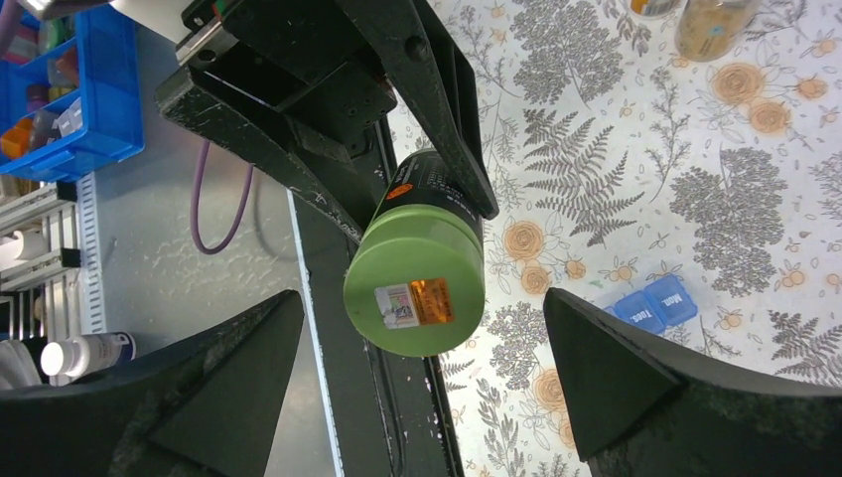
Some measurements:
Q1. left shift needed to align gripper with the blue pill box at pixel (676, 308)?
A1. No

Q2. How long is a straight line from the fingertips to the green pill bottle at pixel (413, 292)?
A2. About 0.4 cm

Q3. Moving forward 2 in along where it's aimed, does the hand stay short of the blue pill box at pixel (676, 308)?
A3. Yes

